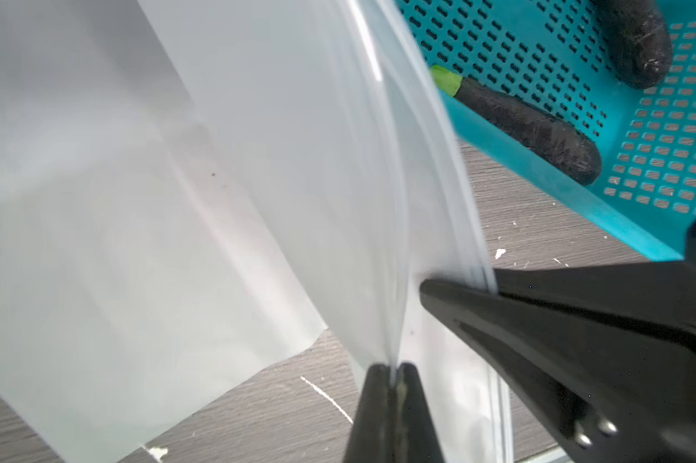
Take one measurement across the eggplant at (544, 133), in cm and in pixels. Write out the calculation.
Real span ~ 14.3 cm
Edges: (450, 70), (601, 171)
Span in pixels = sqrt((601 - 450)**2 + (171 - 70)**2) = 182 px
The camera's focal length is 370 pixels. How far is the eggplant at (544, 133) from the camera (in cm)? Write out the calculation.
Depth = focal length * real span / span in pixels = 370 * 14.3 / 182 = 29.1 cm
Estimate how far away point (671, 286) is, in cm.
9.4
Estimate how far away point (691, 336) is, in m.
0.088
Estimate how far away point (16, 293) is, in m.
0.199
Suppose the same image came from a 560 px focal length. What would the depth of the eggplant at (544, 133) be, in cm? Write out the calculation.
Depth = focal length * real span / span in pixels = 560 * 14.3 / 182 = 44.0 cm
